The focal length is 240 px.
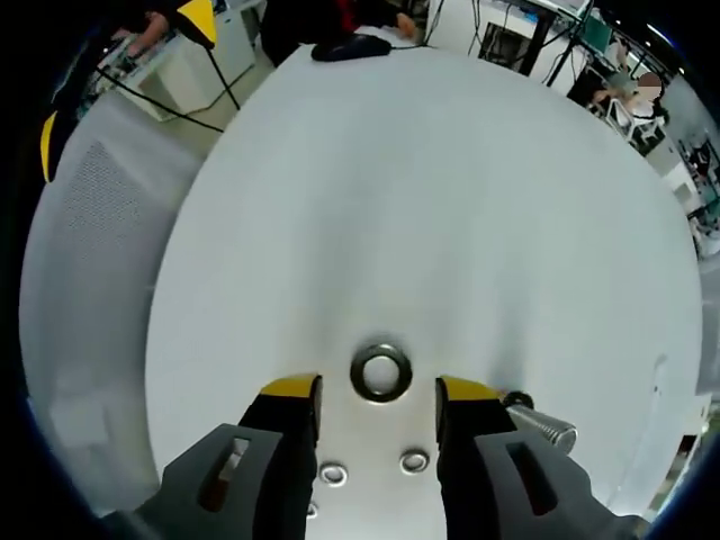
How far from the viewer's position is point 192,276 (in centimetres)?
14.9

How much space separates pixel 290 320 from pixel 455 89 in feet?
0.95

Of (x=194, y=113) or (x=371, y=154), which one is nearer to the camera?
(x=371, y=154)

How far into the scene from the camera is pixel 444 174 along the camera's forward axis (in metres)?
0.17

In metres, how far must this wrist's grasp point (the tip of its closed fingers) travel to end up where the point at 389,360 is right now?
0.02

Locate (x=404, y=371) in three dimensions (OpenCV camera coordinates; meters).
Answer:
(0.021, 0.056, 0.130)

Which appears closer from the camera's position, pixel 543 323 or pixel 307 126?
pixel 543 323

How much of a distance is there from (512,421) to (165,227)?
0.29 m

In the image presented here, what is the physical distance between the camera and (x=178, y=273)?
150mm

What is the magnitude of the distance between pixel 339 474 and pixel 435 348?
104mm

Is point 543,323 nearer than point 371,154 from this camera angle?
Yes

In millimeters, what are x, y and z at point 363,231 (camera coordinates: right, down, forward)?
(-3, -29, 153)

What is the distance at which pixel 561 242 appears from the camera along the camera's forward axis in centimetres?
14.9

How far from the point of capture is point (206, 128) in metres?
1.25

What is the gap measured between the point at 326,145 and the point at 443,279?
14.0 cm

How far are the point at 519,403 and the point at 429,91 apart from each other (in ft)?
0.95

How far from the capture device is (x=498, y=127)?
0.18 meters

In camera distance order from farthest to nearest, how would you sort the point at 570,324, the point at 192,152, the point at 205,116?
the point at 205,116
the point at 192,152
the point at 570,324

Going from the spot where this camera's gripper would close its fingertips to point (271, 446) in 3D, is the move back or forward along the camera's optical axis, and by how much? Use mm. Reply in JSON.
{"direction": "back", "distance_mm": 71}

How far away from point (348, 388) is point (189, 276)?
0.14m

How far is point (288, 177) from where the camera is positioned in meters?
0.17

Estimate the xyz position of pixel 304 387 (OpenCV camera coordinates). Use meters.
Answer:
(-0.026, 0.045, 0.086)

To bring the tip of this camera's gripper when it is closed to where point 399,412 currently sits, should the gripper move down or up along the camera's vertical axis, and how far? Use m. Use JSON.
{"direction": "down", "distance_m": 0.019}

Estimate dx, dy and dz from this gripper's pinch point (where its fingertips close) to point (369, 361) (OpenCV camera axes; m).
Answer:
(-0.003, -0.012, 0.007)

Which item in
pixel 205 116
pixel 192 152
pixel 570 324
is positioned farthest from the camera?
pixel 205 116

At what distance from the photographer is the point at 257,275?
148mm

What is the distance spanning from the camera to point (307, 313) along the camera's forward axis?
14.0 centimetres
